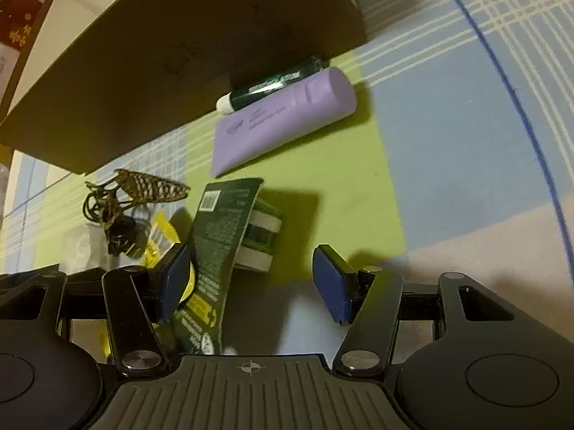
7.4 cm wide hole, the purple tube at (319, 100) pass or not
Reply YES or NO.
YES.
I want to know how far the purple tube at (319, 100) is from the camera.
Estimated at 19.1 cm.
